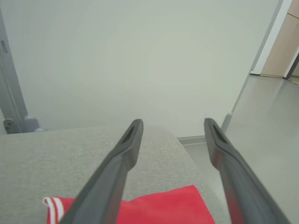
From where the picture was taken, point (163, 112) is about 27.6 inches away.
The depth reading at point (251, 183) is 2.3 inches.
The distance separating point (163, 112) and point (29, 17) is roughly 21.1 inches.
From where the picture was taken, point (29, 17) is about 16.6 inches away.
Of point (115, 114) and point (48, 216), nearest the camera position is point (48, 216).
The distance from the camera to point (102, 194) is 2.5 inches.
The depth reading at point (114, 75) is 22.3 inches.
